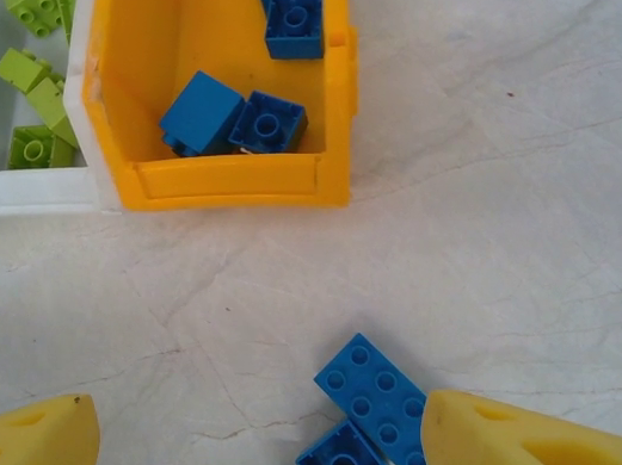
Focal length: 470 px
hand lateral shift for the white container at pixel (18, 190) = Left by 133 millimetres.
measured fingertip distance to the orange container at pixel (233, 180) = 155 millimetres.
forward distance from fingertips along the gripper's pointing direction to the white container at pixel (18, 190) = 180 millimetres.
